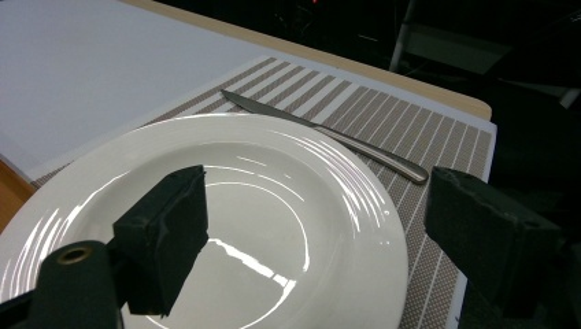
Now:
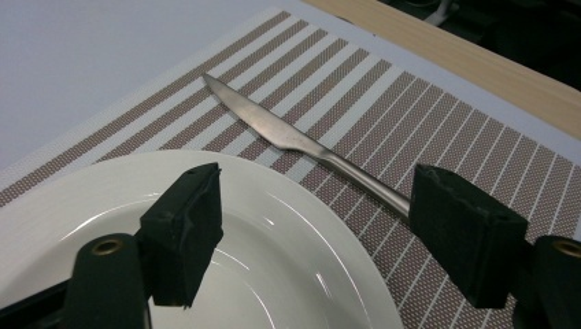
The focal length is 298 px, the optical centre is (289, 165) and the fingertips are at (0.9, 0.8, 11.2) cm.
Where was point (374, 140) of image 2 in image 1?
[348, 120]
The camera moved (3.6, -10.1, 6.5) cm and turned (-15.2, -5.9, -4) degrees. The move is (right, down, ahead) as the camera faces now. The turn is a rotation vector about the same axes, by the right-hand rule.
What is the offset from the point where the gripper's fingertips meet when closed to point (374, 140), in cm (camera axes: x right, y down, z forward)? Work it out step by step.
Match in image 1: (348, 120)
Lens distortion: small
With the camera's turn undone = (348, 120) rotated by (15.2, 5.9, 4) degrees = (393, 37)
Shift in y = 37 - 140 = -103 px
Pixels from centre = 37 - 165 = -128 px
Depth = (focal length × move down - pixels from centre × move ahead) / shift = (298 × (-10.1) - (-128) × 6.5) / (-103) = (-3009.8 - (-832)) / (-103) = -2177.8 / (-103) = 21.1 cm
Right of the camera = (x - centre x) × depth / focal length = (374 - 289) × 21.1 / 298 = 6.0 cm
Down from the camera = (y - centre y) × depth / focal length = (140 - 165) × 21.1 / 298 = -1.8 cm
From the fingertips = (right, down, depth) - fingertips = (6.0, -1.8, 21.1) - (0.9, 0.8, 11.2) = (5.1, -2.6, 9.9) cm
Between the fingers? no
